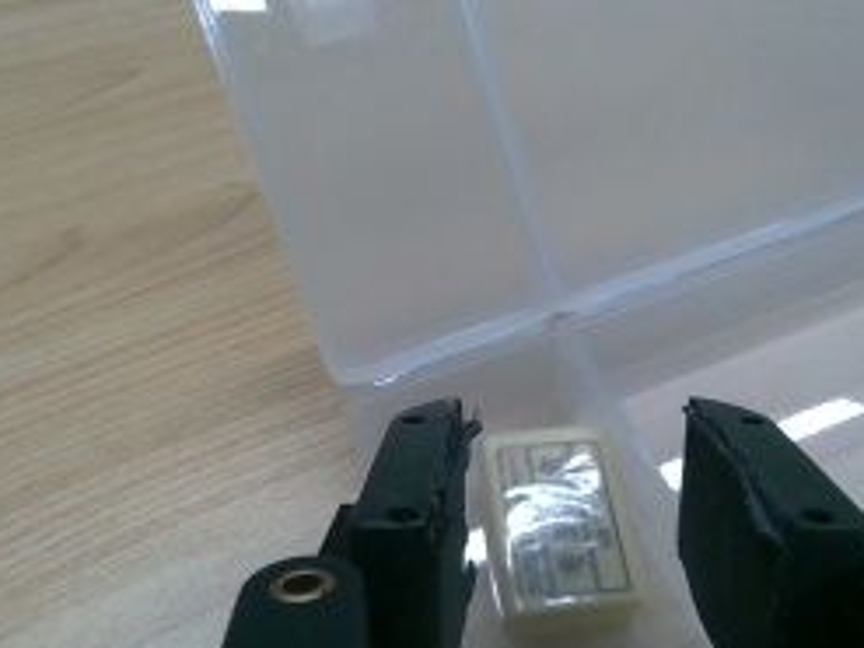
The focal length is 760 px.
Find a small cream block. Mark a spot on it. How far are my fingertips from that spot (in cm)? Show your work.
Where the fingertips would meet: at (565, 471), depth ≈ 11.4 cm
Small cream block: at (561, 530), depth ≈ 12.2 cm
Forward = object depth − fingertip depth = 12.2 − 11.4 = 0.8 cm
Right of the fingertips ≈ 0.0 cm
Down from the fingertips ≈ 1.0 cm
Straight-line distance = √(forward² + right² + down²) = √(0.8² + 0.0² + 1.0²) = 1.3 cm
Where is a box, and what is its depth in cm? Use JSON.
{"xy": [739, 211], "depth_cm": 14.9}
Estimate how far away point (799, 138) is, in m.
0.150
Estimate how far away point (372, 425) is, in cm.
14.9
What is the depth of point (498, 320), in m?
0.139
